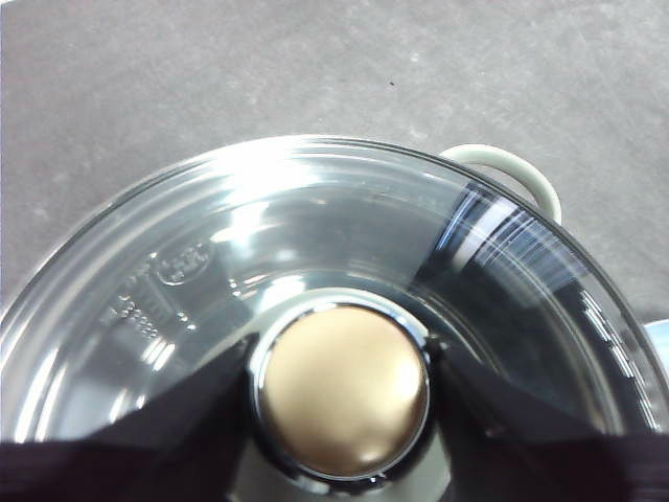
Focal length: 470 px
Input: Quick one: depth of point (456, 274)?
Output: 18.4 cm
Input: Quick one: depth of point (226, 363)?
Output: 11.0 cm
Input: Quick one: depth of point (348, 465)?
Output: 9.7 cm
